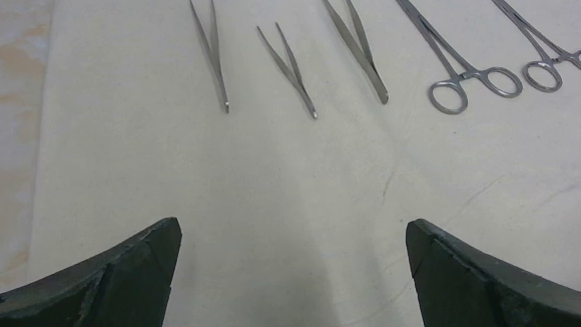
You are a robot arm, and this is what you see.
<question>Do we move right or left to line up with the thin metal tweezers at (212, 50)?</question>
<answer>left</answer>
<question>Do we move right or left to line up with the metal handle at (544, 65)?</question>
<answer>right</answer>
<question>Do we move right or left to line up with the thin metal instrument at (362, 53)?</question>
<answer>right</answer>
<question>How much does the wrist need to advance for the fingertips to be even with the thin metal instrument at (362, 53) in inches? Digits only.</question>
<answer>6.9</answer>
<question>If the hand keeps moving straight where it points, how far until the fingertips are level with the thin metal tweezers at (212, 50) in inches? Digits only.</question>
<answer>7.0</answer>
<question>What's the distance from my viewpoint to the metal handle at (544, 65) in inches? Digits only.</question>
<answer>11.1</answer>
